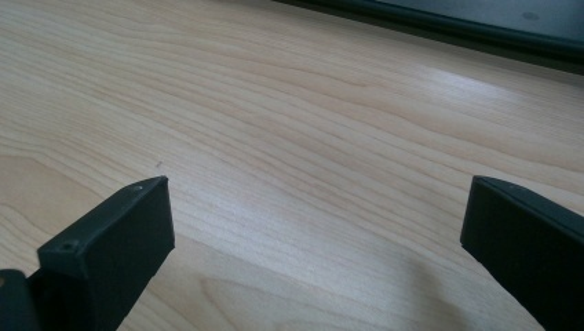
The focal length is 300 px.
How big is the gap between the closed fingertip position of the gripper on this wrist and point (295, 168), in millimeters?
25

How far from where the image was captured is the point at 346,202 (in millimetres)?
124

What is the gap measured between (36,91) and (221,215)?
0.142 meters

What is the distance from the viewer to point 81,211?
0.124m

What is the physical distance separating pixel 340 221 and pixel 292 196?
22 millimetres

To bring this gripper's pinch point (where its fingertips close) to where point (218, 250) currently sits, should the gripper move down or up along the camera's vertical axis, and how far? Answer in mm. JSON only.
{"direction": "down", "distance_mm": 24}

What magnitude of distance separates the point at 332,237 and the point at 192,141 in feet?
0.267

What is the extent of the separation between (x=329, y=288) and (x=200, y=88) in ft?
0.412

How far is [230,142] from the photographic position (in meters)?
0.145

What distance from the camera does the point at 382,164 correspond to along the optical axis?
136 millimetres

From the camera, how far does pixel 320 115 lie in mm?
155

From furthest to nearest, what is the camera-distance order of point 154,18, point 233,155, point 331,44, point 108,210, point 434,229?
point 154,18
point 331,44
point 233,155
point 434,229
point 108,210

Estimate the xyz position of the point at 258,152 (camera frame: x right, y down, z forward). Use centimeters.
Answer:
(-1.5, -0.6, 14.1)

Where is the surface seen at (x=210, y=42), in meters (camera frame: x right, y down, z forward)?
(-0.053, -0.082, 0.197)

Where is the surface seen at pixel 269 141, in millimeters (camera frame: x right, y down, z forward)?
(-10, -12, 145)

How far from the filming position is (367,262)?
0.360 feet

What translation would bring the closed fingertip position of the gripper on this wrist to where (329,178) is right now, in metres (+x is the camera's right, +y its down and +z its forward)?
(0.008, -0.003, 0.019)

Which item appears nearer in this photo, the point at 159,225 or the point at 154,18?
the point at 159,225

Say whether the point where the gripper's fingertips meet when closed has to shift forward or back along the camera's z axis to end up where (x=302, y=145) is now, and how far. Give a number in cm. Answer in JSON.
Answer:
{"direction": "forward", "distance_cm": 3.1}

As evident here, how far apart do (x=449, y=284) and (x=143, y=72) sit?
189 millimetres

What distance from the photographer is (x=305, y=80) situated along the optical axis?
172 millimetres

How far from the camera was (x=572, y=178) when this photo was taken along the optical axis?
13.0 centimetres

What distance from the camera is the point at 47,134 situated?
0.150 metres

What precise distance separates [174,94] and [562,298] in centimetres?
17.4

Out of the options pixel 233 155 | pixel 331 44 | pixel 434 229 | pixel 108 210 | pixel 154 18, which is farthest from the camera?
pixel 154 18

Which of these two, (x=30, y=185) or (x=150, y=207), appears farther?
(x=30, y=185)

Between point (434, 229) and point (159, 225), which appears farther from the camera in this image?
point (434, 229)
